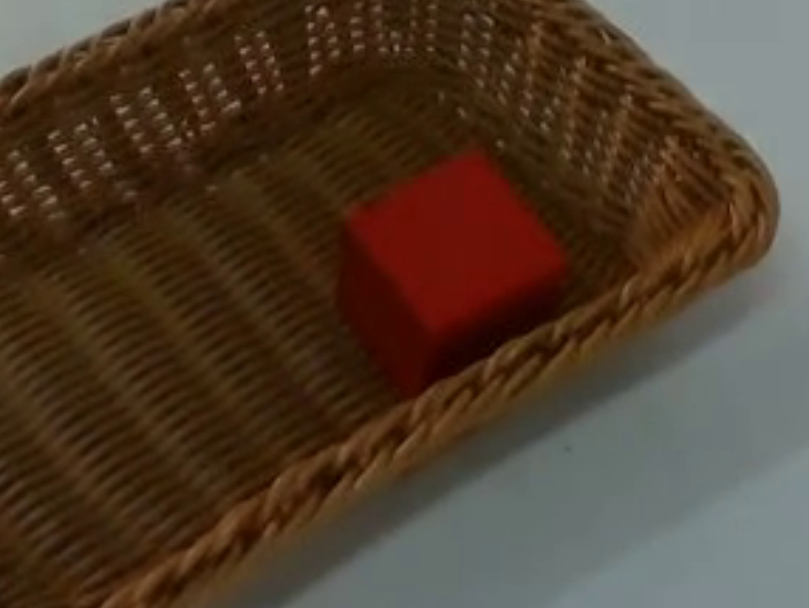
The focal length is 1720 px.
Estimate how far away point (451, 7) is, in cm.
61.0
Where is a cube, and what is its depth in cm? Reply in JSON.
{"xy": [451, 270], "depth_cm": 49.9}
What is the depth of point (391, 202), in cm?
51.3
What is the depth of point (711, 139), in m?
0.537
